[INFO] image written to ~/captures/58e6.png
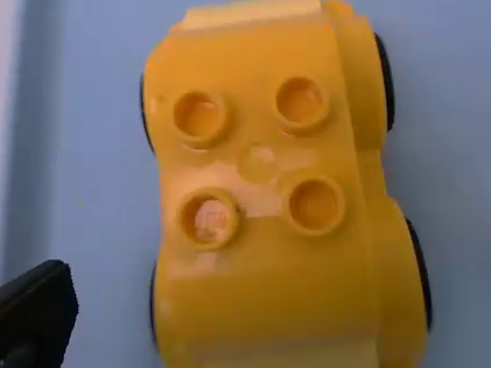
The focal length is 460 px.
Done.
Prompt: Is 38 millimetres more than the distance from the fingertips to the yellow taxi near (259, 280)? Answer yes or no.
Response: yes

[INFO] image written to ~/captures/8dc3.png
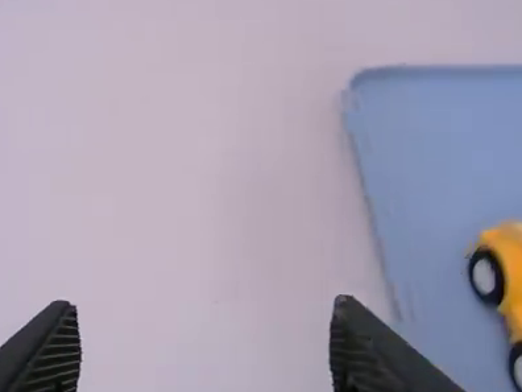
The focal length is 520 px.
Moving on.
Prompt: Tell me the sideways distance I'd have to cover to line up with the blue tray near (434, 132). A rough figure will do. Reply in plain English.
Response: Around 158 millimetres right.

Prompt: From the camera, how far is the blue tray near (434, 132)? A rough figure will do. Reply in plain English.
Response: About 351 millimetres from the camera.

